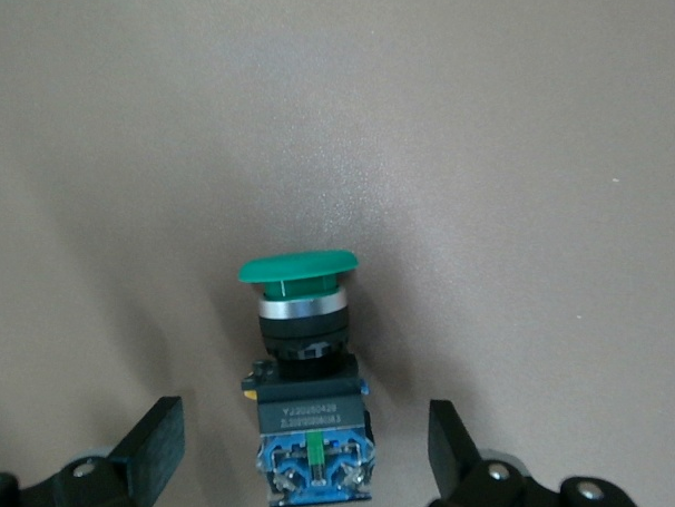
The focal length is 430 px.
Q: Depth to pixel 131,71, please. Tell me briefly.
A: It's roughly 15.4 cm from the lens.
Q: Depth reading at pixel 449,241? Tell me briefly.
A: Pixel 449,241 sits about 15.6 cm away.
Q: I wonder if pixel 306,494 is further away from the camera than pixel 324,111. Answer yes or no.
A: no
